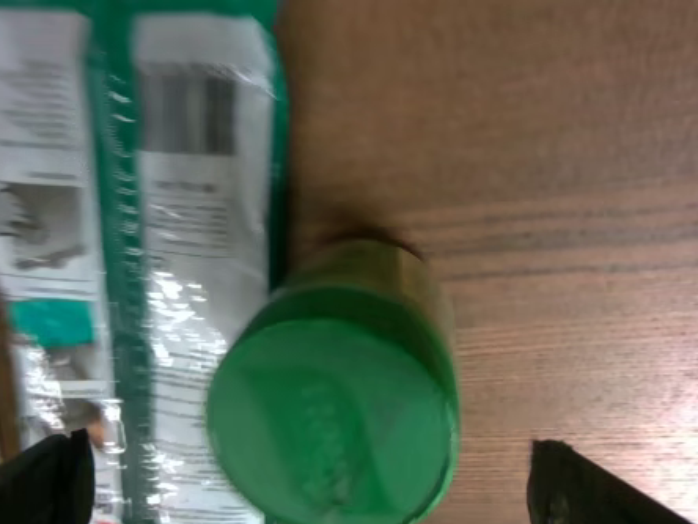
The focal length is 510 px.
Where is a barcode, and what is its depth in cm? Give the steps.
Pixel: (184, 92)
Endpoints: (142, 108), (234, 111)
Span in the image = √((234 - 142)² + (111 - 108)²) = 92 px
True span ≈ 3.3 cm
Depth = focal length · true span / span in the image = 510 · 3.3 / 92 = 18.3 cm
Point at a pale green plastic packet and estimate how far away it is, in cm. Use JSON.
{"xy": [156, 139], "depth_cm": 18.4}
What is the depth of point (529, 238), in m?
0.181
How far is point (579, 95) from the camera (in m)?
0.164
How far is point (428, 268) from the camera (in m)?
0.192
